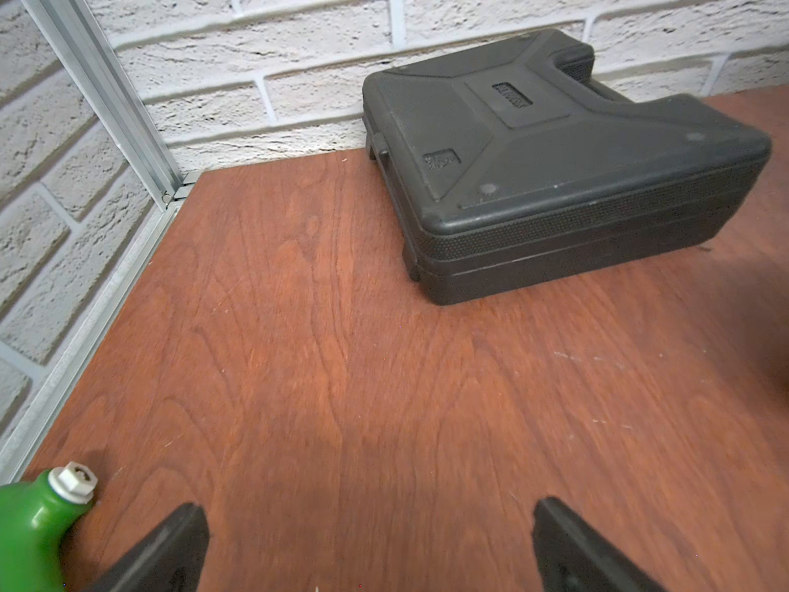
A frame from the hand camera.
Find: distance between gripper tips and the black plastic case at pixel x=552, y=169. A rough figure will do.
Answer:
About 18 centimeters straight-line.
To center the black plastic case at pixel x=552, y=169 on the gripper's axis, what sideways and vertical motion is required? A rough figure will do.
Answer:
Move 10 centimeters right and 7 centimeters up.
